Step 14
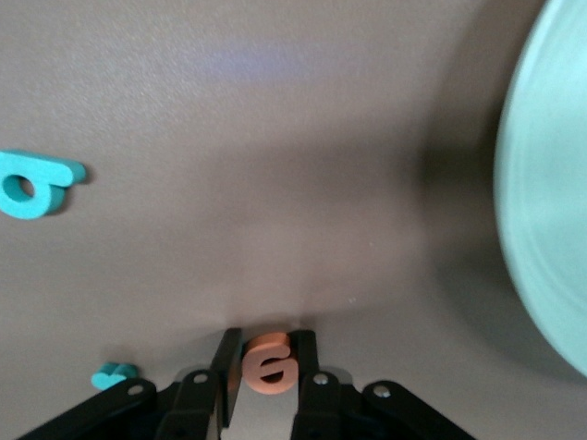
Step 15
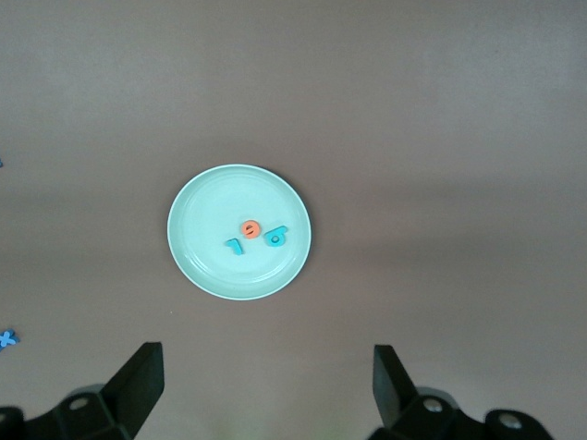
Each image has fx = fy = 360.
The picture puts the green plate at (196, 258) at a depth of 524 mm.
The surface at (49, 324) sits 564 mm from the camera.
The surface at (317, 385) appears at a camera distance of 602 mm.
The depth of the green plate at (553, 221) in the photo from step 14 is 131 mm.
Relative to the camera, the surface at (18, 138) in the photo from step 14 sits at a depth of 138 mm.
